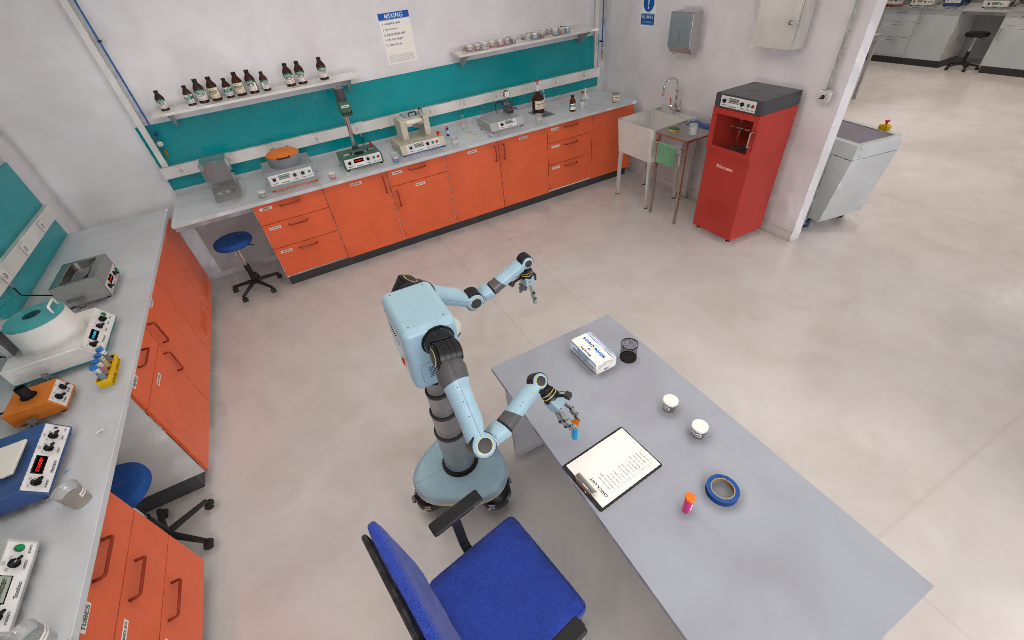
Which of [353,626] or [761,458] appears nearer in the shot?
[761,458]

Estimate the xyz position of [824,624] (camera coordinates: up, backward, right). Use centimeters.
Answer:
(-88.5, -125.8, 90.8)

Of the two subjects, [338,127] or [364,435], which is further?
[338,127]

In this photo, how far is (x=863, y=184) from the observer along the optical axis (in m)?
3.908

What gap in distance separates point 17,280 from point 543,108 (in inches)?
183.63

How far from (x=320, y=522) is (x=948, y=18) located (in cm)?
1191.3

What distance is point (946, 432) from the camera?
8.173 ft

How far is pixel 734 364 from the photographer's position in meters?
3.024

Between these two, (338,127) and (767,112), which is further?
(338,127)

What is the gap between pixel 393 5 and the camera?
4.040m

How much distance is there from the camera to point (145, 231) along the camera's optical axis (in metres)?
3.473

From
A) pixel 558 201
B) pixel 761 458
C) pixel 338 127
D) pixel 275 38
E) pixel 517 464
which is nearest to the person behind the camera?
pixel 761 458

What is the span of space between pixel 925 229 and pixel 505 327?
406.4 cm

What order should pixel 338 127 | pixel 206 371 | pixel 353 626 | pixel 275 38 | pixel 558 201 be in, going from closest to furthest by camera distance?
pixel 353 626, pixel 206 371, pixel 275 38, pixel 338 127, pixel 558 201

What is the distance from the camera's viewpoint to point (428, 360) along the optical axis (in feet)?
5.374

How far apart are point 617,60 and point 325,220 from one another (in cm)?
386.2

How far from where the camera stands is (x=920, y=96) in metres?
6.864

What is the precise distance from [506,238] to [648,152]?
170.9 cm

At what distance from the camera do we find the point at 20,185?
3.234m

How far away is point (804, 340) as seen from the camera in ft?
10.283

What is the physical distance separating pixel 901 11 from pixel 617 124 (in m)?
7.488

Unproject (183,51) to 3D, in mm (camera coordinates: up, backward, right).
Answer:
(2192, -3536, -2682)

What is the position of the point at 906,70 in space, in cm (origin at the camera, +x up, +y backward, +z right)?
(461.6, -801.2, 729.8)
